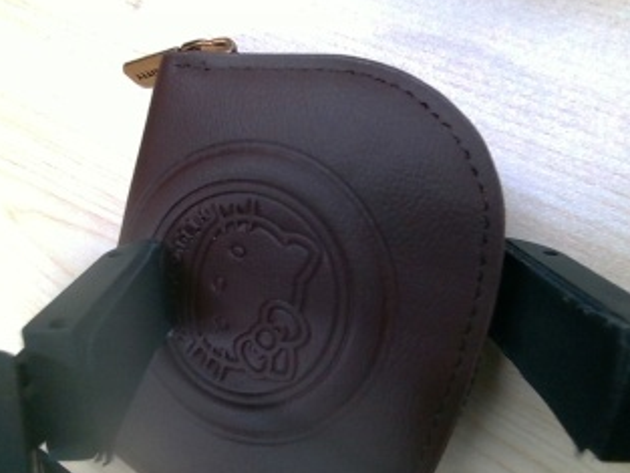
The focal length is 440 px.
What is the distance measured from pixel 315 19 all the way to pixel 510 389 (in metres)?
0.103

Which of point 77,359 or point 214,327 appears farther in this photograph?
point 214,327

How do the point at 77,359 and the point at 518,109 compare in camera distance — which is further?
the point at 518,109

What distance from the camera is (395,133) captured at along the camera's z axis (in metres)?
0.084

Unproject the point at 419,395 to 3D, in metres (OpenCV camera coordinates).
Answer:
(0.020, 0.030, 0.085)

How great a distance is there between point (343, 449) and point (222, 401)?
1.10 inches

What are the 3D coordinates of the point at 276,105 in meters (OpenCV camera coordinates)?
(-0.008, -0.027, 0.090)

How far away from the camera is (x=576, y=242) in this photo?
0.101 meters

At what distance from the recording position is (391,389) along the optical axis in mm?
86

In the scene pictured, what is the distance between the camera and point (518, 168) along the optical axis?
10.3 centimetres

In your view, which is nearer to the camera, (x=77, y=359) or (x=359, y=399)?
(x=77, y=359)

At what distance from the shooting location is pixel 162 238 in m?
0.098

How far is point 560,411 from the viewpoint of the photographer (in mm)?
73

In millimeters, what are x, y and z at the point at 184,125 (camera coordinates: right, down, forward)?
(-29, -25, 96)

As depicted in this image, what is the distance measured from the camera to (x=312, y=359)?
9.1cm

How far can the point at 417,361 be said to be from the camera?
0.278 feet

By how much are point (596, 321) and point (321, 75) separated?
0.063 meters

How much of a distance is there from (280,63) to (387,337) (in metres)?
0.059

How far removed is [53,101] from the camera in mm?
134

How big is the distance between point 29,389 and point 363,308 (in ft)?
0.190
